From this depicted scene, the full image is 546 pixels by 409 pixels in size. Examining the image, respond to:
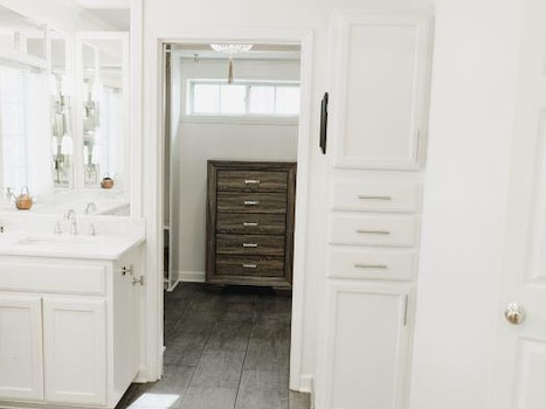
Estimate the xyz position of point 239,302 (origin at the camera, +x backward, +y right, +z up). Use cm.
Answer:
(-504, -31, -90)

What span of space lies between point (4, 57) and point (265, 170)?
2.50 meters

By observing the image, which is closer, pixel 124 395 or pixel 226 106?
pixel 124 395

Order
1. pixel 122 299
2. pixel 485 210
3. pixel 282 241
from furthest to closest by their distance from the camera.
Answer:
1. pixel 282 241
2. pixel 122 299
3. pixel 485 210

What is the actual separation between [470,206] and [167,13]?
76.2 inches

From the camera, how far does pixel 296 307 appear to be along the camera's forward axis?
10.7 ft

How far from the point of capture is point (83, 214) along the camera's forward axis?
3.28 meters

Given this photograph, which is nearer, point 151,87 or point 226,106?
point 151,87

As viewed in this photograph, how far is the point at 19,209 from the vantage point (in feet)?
10.9

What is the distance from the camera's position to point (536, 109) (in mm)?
1906

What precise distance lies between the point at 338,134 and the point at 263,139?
2.87 metres

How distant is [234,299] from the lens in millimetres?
5106

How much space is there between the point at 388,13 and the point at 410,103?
0.43m

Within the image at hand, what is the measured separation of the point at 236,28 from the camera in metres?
3.10

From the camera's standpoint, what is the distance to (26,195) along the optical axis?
131 inches

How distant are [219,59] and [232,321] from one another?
2.64 m

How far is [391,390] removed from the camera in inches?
111

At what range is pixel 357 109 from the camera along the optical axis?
106 inches

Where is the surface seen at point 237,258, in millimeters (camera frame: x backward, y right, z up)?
(-5187, -334, -516)

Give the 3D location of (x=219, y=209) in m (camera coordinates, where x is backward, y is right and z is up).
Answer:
(-5.14, -0.51, -0.05)

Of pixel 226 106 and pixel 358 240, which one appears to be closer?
pixel 358 240

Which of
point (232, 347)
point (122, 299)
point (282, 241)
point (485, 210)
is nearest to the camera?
point (485, 210)

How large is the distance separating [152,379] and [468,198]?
211cm
